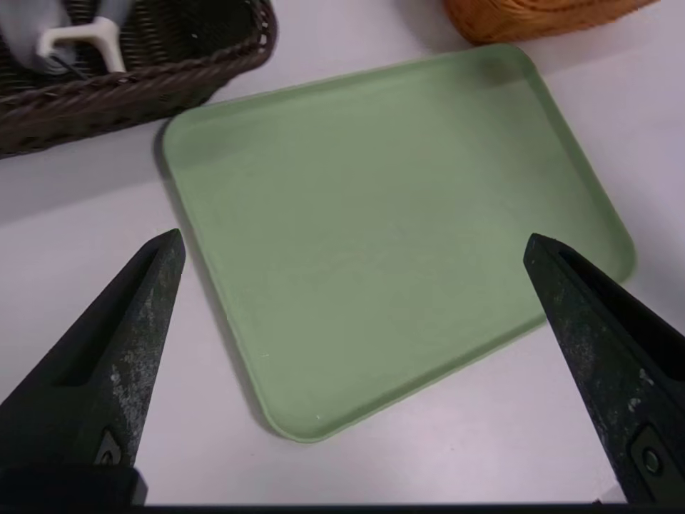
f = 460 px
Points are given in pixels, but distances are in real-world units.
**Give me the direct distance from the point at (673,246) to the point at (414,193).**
Estimated: 11.3 in.

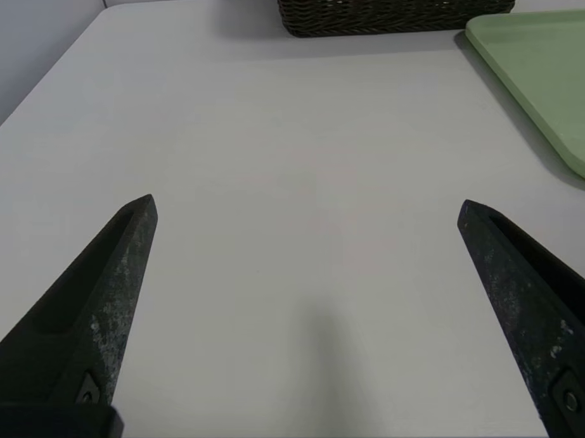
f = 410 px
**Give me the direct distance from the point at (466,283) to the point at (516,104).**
Estimated: 7.5 in.

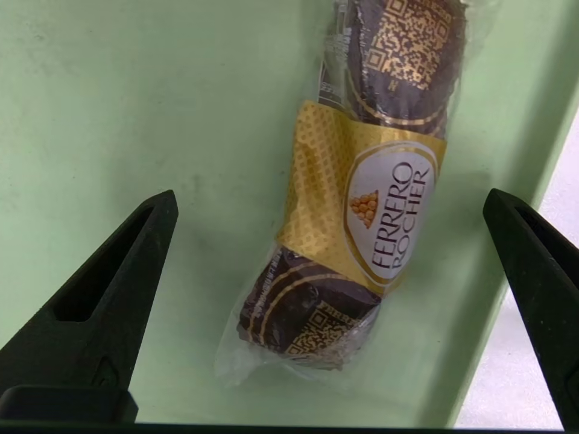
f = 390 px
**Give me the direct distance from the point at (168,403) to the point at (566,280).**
Estimated: 5.9 in.

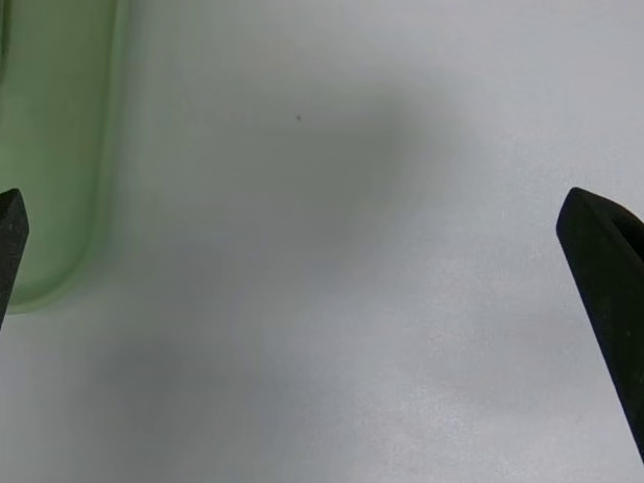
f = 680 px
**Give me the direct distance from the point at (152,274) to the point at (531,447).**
Estimated: 5.3 in.

